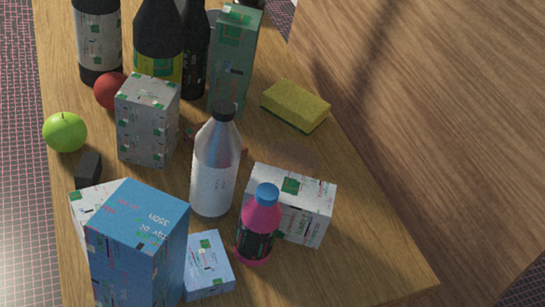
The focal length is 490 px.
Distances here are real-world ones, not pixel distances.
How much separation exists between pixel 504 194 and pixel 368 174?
23.3 centimetres

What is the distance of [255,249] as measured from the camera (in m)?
0.66

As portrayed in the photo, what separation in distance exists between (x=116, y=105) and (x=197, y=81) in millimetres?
213

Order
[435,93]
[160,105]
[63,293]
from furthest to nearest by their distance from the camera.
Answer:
[435,93], [160,105], [63,293]

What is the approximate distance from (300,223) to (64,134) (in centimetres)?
37.3

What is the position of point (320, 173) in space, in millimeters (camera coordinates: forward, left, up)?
(845, -84, -34)

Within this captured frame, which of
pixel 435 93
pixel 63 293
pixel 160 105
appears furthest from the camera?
pixel 435 93

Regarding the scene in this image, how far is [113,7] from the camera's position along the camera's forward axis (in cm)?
79.9

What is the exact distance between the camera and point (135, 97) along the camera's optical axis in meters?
0.70

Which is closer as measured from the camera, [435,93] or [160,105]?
[160,105]

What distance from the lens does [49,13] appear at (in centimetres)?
102.8

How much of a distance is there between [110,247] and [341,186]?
0.45 metres

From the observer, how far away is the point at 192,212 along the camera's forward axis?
2.392 ft

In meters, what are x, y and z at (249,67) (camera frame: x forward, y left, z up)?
(0.822, 0.039, 0.144)

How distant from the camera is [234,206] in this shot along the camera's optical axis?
0.76m

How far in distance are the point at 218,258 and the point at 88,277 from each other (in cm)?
16.6

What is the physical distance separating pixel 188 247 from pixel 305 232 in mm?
169

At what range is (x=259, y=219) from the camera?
62.2cm

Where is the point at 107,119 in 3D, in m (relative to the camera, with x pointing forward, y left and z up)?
(0.843, 0.281, 0.058)

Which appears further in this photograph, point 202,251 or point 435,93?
point 435,93

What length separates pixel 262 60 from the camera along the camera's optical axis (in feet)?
3.45

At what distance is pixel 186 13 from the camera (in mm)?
806
